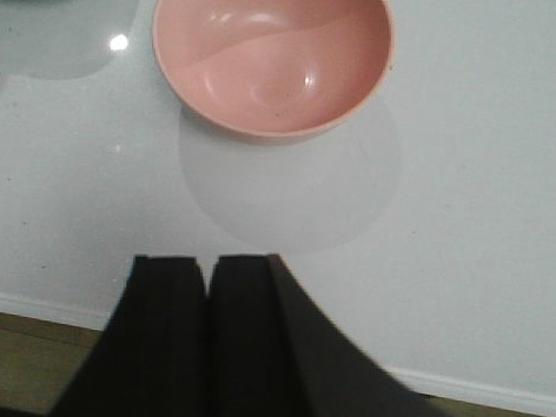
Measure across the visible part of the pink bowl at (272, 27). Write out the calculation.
Physical span ≈ 13.3 cm
Edges: (153, 35), (391, 35)
Span in pixels = 391 - 153 = 238 px
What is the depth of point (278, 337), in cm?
8.5
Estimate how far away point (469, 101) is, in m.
0.370
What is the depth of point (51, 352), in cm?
100.0
